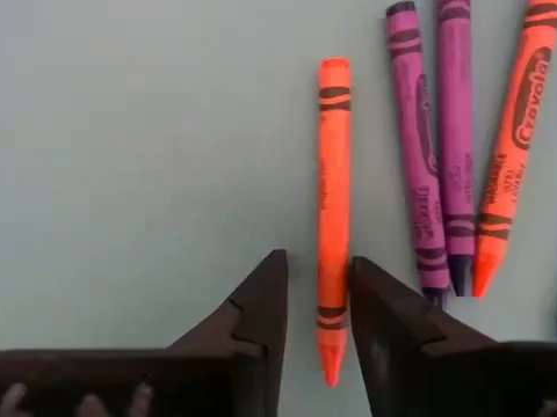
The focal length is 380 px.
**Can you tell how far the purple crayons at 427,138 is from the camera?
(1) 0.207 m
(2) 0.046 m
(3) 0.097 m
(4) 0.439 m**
3

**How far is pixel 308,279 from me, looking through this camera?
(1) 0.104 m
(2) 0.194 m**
1

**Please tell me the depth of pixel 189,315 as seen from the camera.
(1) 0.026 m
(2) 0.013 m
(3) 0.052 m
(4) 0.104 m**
4

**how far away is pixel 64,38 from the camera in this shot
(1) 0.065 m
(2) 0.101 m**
2

